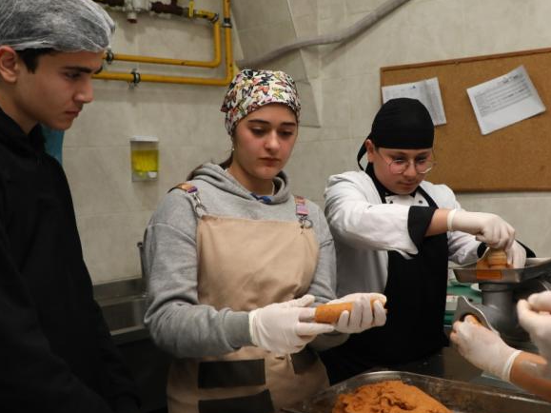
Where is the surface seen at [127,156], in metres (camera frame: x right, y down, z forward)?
(-0.83, -0.28, 3.71)

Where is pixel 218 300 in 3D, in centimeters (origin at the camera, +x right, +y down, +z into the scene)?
(-16, 27, 190)

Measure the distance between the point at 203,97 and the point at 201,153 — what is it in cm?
36

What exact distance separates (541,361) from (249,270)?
85 cm

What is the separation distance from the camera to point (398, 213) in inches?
84.6

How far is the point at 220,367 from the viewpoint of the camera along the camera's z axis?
1.82 m

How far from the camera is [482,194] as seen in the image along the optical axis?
11.6 feet

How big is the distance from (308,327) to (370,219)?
25.6 inches

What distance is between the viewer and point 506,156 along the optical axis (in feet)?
11.2

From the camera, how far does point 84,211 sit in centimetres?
354

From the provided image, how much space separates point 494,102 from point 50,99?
2554 millimetres

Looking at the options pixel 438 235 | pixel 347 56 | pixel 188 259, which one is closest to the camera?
pixel 188 259

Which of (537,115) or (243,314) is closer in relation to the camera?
(243,314)

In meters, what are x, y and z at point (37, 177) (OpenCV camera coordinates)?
(-0.58, -0.07, 1.63)

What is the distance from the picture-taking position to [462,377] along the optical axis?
6.32 ft

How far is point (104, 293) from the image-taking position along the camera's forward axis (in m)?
3.55

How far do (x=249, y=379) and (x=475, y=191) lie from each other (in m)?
2.21

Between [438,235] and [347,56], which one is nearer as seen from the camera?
[438,235]

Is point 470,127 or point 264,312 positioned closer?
point 264,312

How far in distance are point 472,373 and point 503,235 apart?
0.46 meters

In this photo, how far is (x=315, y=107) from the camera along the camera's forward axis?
13.6 feet

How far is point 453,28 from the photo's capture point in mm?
3583

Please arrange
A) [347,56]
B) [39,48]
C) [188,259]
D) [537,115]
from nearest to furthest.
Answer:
[39,48]
[188,259]
[537,115]
[347,56]
